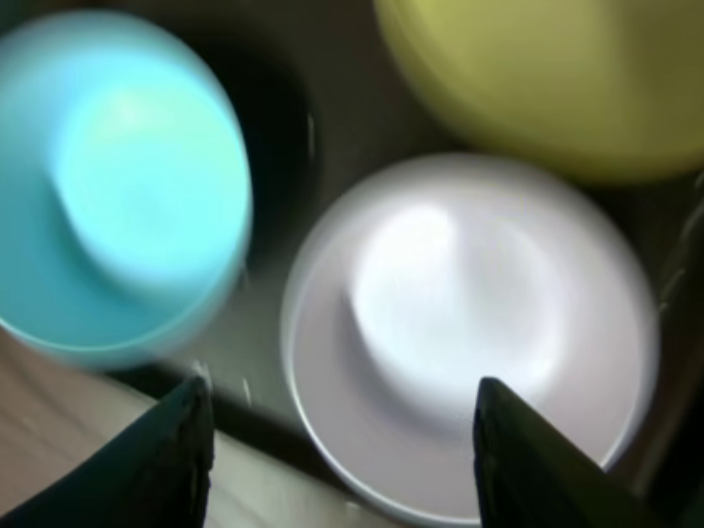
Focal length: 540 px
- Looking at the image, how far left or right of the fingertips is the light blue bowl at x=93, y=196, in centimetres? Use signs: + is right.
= -11.5
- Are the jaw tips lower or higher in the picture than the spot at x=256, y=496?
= higher
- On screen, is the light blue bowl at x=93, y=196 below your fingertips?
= no
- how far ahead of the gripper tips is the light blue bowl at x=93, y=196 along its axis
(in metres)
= 0.163
